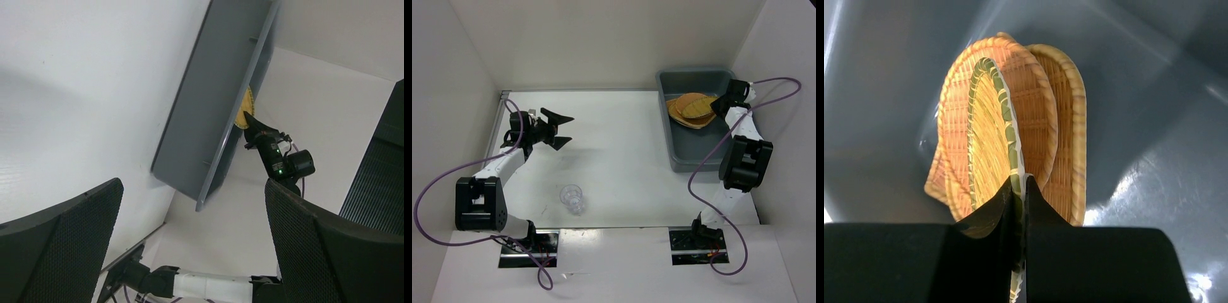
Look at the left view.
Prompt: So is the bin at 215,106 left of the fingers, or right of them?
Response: right

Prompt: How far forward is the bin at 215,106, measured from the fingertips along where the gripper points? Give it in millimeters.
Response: 328

